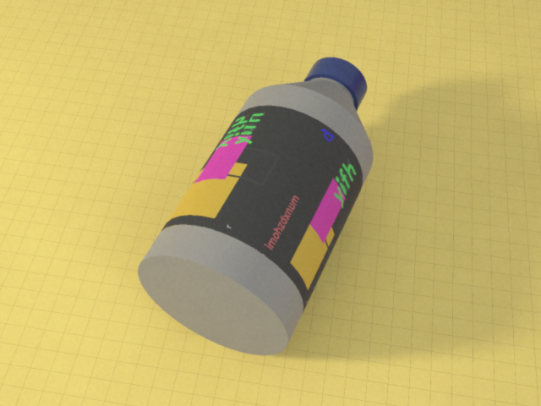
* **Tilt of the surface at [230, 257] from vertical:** 78°
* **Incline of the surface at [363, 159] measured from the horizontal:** 70°
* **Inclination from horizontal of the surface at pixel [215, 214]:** 14°
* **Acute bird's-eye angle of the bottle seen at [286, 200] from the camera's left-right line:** 66°
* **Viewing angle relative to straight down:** 35°
